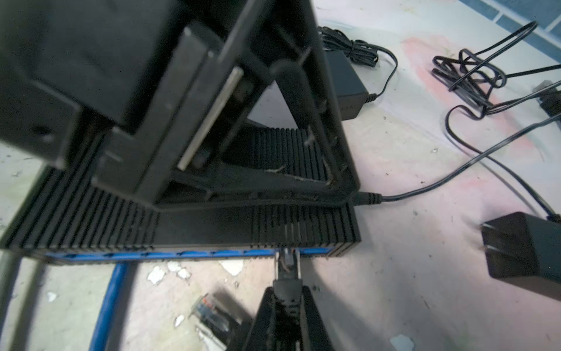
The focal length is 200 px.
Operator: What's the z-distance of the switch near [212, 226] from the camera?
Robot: 8.8 centimeters.
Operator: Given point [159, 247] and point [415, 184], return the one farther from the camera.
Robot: Point [415, 184].
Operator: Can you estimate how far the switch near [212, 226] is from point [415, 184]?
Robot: 14.4 centimeters.
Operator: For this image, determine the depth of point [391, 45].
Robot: 23.2 centimeters.
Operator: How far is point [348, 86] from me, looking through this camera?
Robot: 14.7 centimeters.
